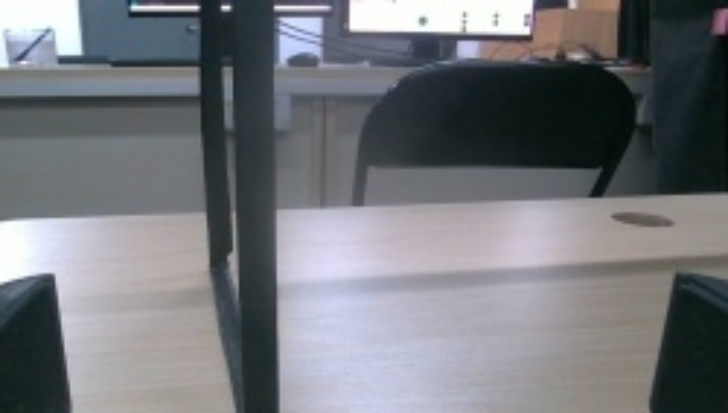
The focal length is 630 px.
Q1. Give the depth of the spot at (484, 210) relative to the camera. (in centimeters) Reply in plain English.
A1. Approximately 59.0 cm.

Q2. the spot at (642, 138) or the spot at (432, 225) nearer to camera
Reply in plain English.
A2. That's the spot at (432, 225).

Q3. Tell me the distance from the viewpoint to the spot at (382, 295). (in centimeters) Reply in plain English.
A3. About 37.4 cm from the camera.

